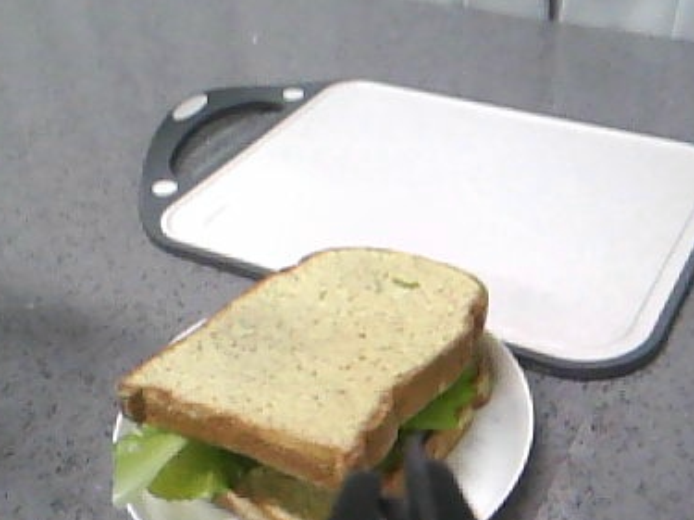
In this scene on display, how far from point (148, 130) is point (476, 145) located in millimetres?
243

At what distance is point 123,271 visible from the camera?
53.5 cm

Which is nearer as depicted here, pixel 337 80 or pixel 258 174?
pixel 258 174

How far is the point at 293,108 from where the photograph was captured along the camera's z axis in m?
0.68

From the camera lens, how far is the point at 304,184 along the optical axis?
1.938ft

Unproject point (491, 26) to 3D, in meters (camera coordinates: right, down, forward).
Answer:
(0.126, -0.203, 0.799)

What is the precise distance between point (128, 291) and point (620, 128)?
35.4 centimetres

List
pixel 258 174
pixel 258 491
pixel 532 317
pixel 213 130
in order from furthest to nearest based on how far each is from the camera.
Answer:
1. pixel 213 130
2. pixel 258 174
3. pixel 532 317
4. pixel 258 491

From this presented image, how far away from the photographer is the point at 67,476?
16.02 inches

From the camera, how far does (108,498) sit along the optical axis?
39.5cm

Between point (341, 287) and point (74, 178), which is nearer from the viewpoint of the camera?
point (341, 287)

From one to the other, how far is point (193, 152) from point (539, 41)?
1.037 feet

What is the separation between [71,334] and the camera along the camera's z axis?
49.1 centimetres

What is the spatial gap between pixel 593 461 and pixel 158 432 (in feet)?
0.61

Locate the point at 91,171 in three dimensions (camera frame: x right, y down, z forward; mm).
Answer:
(-174, -60, 636)

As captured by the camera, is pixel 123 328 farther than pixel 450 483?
Yes

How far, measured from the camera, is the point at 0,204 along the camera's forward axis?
60.6 cm

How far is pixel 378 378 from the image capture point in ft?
1.12

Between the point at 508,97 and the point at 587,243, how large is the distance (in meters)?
0.21

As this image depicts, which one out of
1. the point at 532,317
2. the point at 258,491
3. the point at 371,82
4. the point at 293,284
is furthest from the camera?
the point at 371,82

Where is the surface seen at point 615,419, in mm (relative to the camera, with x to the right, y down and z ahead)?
(123, 73, 410)

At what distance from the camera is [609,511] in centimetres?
36.9
